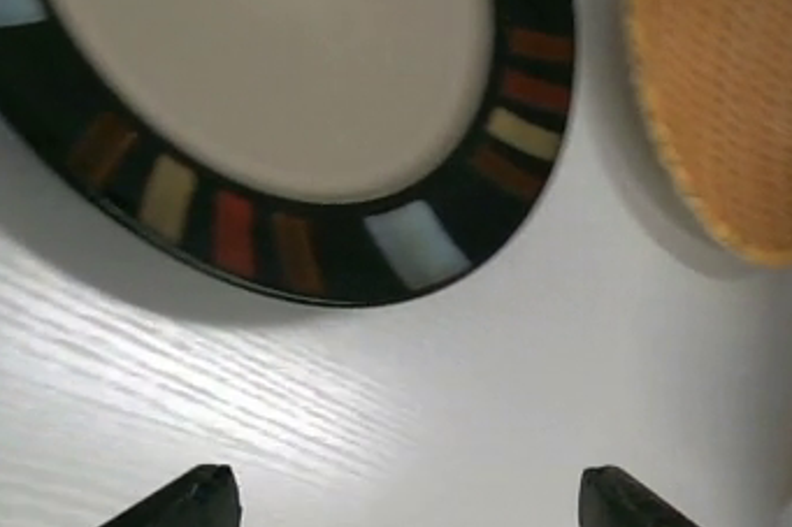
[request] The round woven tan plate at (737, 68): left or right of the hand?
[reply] right
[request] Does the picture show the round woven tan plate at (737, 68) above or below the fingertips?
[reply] above
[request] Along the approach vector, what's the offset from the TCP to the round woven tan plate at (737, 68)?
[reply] around 30.4 centimeters
